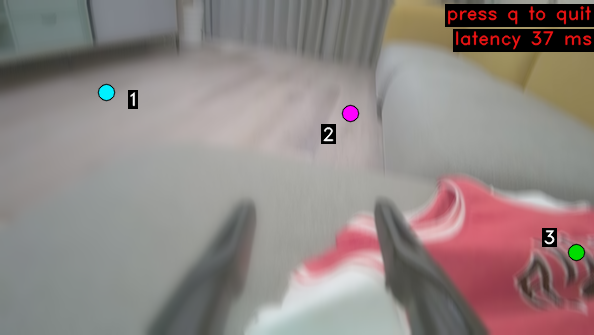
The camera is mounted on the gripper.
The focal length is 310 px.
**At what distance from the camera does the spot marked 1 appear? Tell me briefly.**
It's roughly 1.63m from the lens.

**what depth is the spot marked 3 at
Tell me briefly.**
0.19m, roughly.

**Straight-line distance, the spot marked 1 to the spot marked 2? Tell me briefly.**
~1.31m

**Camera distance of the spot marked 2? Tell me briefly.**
The camera is 1.78m from the spot marked 2.

